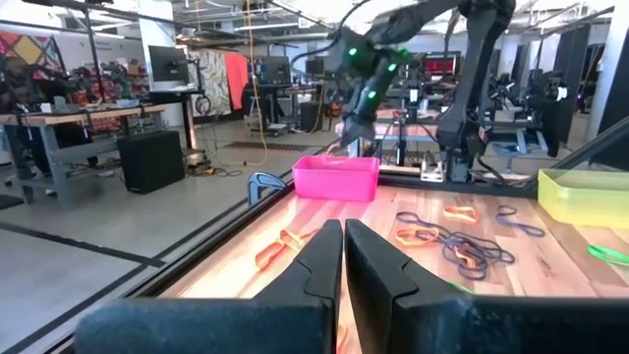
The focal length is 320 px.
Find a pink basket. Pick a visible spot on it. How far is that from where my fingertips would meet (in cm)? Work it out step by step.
Where the fingertips would meet: pixel (346, 235), depth ~ 11.0 cm
Pink basket: pixel (335, 178), depth ~ 65.9 cm
Forward = object depth - fingertip depth = 65.9 - 11.0 = 54.9 cm
Right of the fingertips ~ 2.9 cm
Down from the fingertips ~ -2.2 cm
Straight-line distance = sqrt(forward**2 + right**2 + down**2) = sqrt(54.9**2 + 2.9**2 + (-2.2)**2) = 55.0 cm
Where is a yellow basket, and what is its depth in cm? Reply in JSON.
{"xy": [582, 196], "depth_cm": 52.5}
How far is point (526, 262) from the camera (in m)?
0.44
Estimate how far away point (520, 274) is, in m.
0.41
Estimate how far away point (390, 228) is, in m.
0.55
